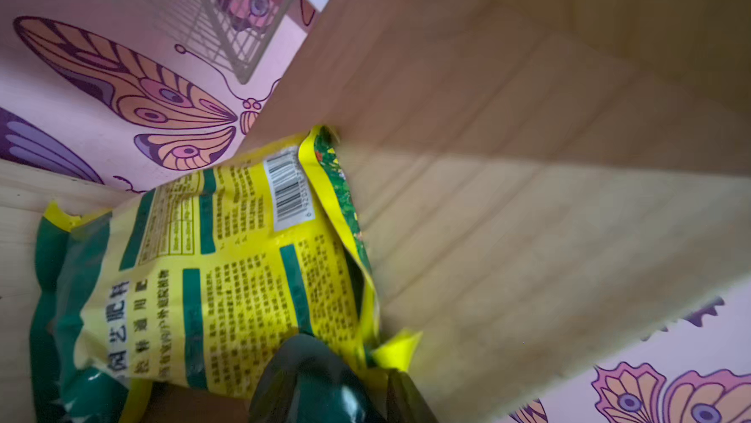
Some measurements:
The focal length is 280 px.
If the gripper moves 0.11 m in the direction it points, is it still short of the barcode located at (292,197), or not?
No

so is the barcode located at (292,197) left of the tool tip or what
Yes

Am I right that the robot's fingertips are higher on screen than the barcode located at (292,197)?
No

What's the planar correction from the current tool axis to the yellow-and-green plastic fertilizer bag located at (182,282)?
0.061 m left, then 0.021 m up

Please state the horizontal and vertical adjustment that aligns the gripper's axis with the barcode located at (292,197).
0.021 m left, then 0.045 m up

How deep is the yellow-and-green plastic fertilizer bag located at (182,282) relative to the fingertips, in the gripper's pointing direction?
0.026 m

